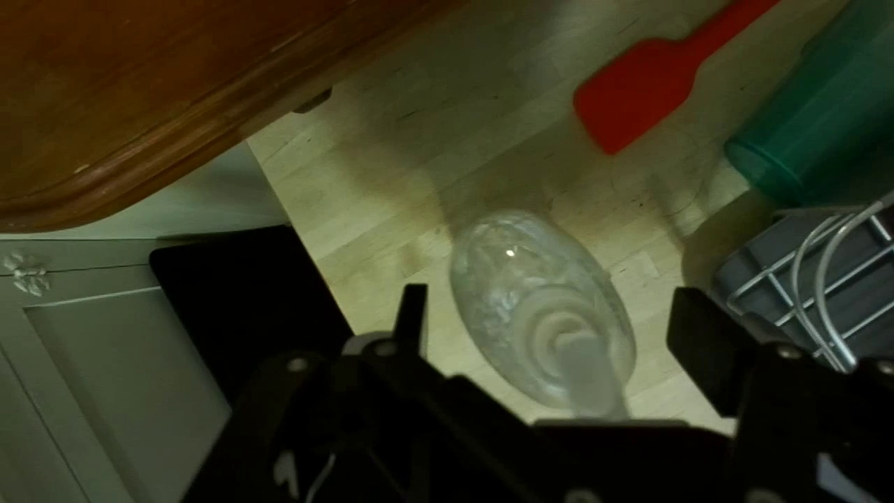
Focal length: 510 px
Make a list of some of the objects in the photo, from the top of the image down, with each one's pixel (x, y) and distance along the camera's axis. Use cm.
red spatula: [631, 94], 37.5 cm
brown wooden board: [105, 105], 24.6 cm
green plastic cup: [813, 139], 31.9 cm
gray dish rack: [825, 278], 33.4 cm
black flat panel: [243, 299], 95.4 cm
gray cabinet: [105, 396], 64.0 cm

